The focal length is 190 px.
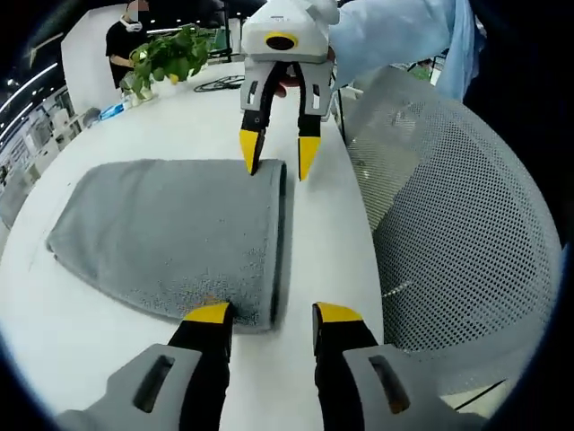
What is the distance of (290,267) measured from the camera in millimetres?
156

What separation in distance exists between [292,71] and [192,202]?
0.18 metres

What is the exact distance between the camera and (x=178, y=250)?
0.484ft

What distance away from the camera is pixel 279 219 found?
0.610 feet

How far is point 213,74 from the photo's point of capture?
0.79 m

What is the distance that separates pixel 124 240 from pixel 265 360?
0.569ft

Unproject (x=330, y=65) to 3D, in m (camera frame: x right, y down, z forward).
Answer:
(0.048, -0.149, 0.135)

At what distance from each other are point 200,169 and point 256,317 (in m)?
0.17

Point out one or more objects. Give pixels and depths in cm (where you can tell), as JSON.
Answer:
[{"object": "potted green plant", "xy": [165, 54]}, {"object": "white table", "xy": [107, 360]}, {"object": "black cable", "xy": [215, 85]}, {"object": "grey mesh chair", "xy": [457, 233]}, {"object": "grey towel", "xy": [179, 233], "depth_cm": 15.7}]

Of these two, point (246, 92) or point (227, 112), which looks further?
point (227, 112)

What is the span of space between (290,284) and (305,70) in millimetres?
197

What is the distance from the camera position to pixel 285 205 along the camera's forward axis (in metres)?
0.20

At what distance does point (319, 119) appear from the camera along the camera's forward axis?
0.534 feet

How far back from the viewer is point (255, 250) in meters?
0.15

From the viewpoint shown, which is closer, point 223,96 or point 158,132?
point 158,132

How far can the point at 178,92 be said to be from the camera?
0.56m

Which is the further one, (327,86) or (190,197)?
(190,197)

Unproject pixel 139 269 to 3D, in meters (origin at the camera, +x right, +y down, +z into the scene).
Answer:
(-0.126, 0.045, 0.132)
